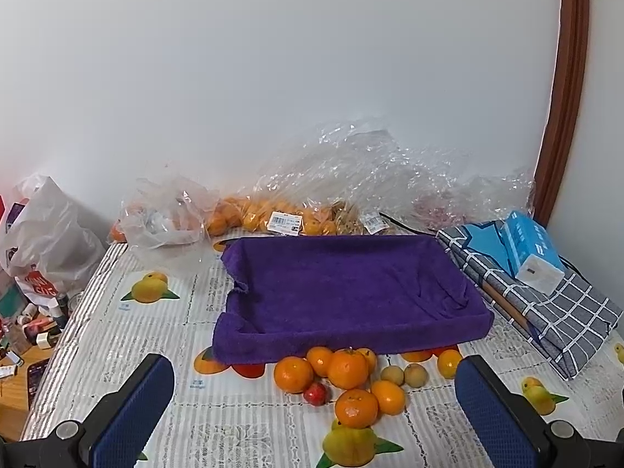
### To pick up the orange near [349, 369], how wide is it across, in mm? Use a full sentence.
To grasp the orange near [349, 369], the gripper must open about 42 millimetres.

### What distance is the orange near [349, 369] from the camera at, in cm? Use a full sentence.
The distance from the camera to the orange near [349, 369] is 31.6 centimetres.

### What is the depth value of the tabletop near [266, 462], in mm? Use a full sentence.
The tabletop near [266, 462] appears at a camera distance of 268 millimetres.

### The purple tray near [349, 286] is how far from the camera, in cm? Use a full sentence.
The camera is separated from the purple tray near [349, 286] by 48.9 centimetres.

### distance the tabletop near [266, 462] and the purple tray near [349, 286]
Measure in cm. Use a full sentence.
The purple tray near [349, 286] lies at a distance from the tabletop near [266, 462] of about 28.1 centimetres.

